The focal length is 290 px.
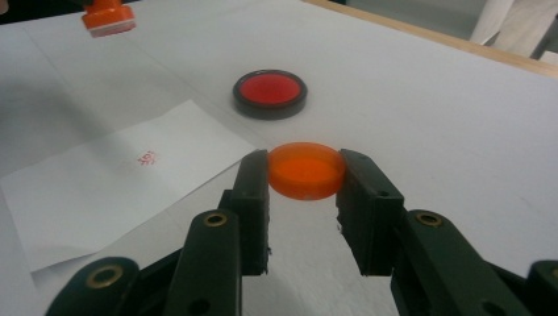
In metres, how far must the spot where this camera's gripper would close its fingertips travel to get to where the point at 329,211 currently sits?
0.077

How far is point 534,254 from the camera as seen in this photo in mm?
160

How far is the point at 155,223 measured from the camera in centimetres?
17.4

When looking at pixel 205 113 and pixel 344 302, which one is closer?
pixel 344 302

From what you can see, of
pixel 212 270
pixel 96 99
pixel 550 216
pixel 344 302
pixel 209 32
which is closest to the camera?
pixel 212 270

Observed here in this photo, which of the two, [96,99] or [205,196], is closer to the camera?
[205,196]

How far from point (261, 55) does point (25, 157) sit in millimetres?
244

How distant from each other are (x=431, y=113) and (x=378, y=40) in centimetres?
16.6

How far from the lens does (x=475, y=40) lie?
4.566 ft

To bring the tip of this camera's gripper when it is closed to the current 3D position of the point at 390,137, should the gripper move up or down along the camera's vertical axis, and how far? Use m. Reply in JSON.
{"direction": "up", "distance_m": 0.023}

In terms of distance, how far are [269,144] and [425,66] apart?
221mm

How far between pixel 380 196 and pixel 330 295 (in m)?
0.096

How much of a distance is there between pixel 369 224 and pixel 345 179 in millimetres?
16

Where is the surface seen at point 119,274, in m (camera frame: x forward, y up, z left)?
(0.055, -0.023, 0.031)

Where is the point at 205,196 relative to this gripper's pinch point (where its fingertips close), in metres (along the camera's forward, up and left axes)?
(0.076, -0.019, 0.056)

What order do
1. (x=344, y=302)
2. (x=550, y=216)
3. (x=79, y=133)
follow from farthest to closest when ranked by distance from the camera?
1. (x=79, y=133)
2. (x=550, y=216)
3. (x=344, y=302)

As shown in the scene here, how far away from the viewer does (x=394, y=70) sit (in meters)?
0.317

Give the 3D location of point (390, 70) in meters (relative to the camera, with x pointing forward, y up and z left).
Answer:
(0.317, 0.097, -0.124)

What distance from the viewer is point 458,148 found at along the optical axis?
8.84 inches

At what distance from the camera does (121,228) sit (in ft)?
0.559

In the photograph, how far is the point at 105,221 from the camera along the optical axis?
174 millimetres

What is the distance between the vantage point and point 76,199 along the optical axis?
18.6cm

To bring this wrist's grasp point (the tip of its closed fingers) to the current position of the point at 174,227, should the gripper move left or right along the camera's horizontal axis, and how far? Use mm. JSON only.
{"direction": "left", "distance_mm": 71}

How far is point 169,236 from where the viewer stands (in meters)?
0.167

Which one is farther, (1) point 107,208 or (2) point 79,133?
(2) point 79,133

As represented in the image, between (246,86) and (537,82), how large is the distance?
30.3cm

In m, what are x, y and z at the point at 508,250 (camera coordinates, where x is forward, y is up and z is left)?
(0.162, -0.053, -0.131)
